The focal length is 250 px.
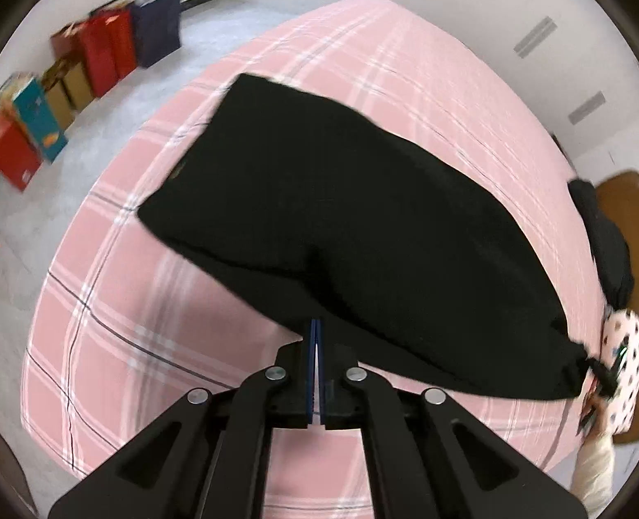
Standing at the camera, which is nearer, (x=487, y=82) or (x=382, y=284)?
(x=382, y=284)

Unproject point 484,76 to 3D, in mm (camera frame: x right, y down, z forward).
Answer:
(605, -667, 585)

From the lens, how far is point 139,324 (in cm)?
12.2

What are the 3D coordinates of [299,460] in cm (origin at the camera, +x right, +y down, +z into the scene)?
(-1.2, 12.7, 12.2)

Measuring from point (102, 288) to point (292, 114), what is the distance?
205 mm

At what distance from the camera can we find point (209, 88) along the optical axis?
192mm

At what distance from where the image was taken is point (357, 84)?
0.254m

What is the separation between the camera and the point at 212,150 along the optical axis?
16.8 centimetres

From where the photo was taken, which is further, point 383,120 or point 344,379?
point 383,120

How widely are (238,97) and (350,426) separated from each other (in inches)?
9.95

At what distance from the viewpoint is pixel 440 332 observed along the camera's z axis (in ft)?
0.597

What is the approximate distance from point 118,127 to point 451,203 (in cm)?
115.3

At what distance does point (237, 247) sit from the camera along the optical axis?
15.3 centimetres

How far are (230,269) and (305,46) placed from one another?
32.3 cm

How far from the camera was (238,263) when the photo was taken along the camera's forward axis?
15.2 cm

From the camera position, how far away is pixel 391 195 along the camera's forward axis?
0.665 feet

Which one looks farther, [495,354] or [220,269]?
[495,354]

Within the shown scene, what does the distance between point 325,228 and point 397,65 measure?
0.371 m

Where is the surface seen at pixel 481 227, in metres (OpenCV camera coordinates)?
(0.181, -0.036, 0.239)

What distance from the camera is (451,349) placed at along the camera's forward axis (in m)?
0.183

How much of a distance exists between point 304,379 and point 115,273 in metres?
0.139

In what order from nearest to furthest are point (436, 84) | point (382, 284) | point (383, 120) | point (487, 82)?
point (382, 284)
point (383, 120)
point (436, 84)
point (487, 82)

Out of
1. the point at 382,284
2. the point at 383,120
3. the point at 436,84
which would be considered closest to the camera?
the point at 382,284
